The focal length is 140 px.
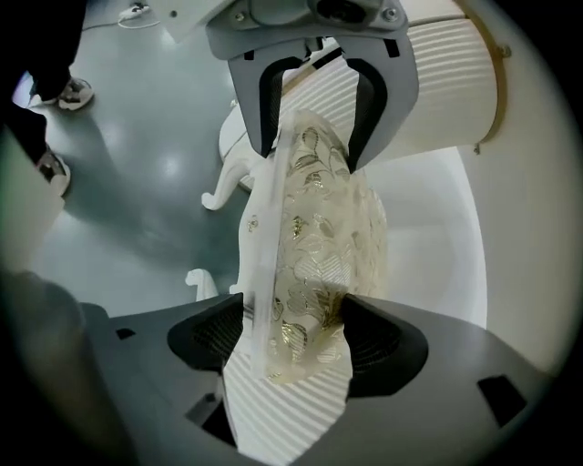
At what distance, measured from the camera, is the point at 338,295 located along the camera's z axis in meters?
0.10

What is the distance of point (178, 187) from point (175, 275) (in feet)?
0.86

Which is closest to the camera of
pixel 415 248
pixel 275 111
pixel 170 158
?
pixel 275 111

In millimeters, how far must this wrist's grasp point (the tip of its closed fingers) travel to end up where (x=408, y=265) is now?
525

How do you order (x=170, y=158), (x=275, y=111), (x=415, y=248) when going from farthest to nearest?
(x=415, y=248) > (x=170, y=158) > (x=275, y=111)

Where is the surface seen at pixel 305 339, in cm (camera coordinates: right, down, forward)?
(0.9, 7.3, 7.7)

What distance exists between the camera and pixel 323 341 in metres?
0.08

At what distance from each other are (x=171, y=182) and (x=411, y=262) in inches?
32.57

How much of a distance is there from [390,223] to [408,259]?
15.6cm

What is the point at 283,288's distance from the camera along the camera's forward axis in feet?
0.27

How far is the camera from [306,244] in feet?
0.33

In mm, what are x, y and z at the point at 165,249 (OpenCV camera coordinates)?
(-363, 54, 311)

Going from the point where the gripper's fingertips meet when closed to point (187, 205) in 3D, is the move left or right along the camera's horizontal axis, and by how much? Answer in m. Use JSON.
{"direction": "left", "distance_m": 0.306}

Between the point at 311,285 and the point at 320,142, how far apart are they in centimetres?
11.3

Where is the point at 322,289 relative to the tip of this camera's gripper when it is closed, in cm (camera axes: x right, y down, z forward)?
(3.1, -0.7, -0.6)

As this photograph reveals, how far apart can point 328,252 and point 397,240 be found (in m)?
0.52

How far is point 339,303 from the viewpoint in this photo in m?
0.10

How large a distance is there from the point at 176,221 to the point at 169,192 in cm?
8.8

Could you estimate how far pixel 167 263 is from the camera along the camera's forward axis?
313 millimetres

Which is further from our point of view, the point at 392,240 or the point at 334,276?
the point at 392,240

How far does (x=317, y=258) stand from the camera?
3.54 inches

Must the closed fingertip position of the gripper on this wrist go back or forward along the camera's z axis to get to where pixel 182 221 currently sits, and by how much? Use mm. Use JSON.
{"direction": "forward", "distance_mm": 237}

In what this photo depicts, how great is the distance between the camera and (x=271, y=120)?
0.321 ft

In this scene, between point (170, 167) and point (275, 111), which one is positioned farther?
point (170, 167)

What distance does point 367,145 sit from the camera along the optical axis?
0.10m

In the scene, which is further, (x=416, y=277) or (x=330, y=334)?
(x=416, y=277)

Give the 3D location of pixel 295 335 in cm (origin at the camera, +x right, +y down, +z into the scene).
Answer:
(0.3, 6.8, 7.6)
